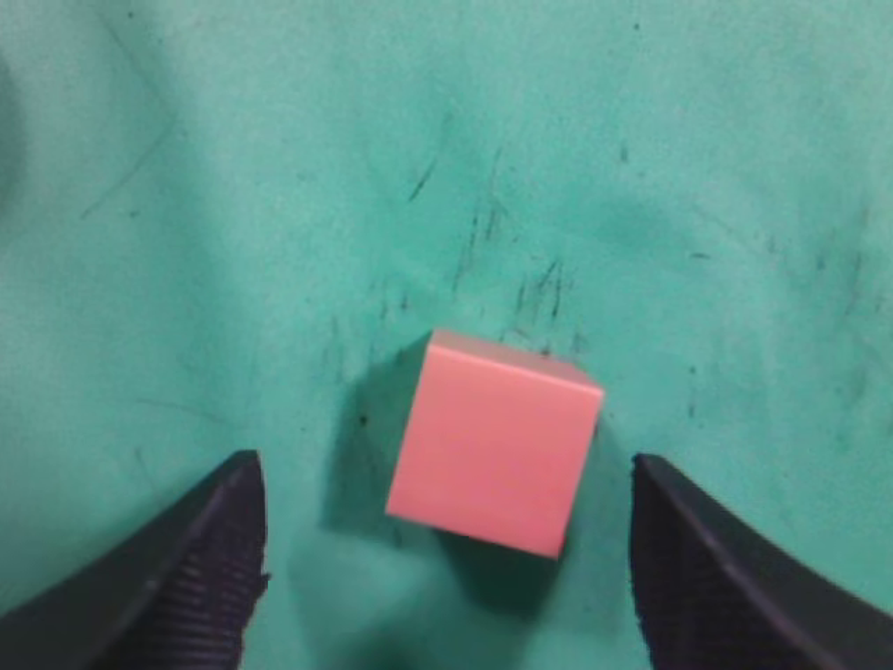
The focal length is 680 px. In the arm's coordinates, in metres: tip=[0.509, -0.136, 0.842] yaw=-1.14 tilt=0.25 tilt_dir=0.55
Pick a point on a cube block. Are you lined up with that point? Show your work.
Cube block: pixel (494, 443)
Where the gripper would land: (443, 453)
Offset right in the image ≈ 0.009 m
Offset up in the image ≈ 0.003 m
Image right, in the arm's axes = (cos(yaw), sin(yaw)) = (cos(-1.14), sin(-1.14)) = (0.418, -0.909)
Image up, in the arm's axes = (-sin(yaw), cos(yaw)) = (0.909, 0.418)
Move = offset right × image right + offset up × image up = 0.009 × (0.418, -0.909) + 0.003 × (0.909, 0.418) = (0.006, -0.007) m
Target = tip + move = (0.509, -0.136) + (0.006, -0.007) = (0.515, -0.143) m
Distance to move = √(0.006² + (-0.007)²) = 0.009 m
Lined up (within 0.02 m)? 0.009 < 0.02, so yes
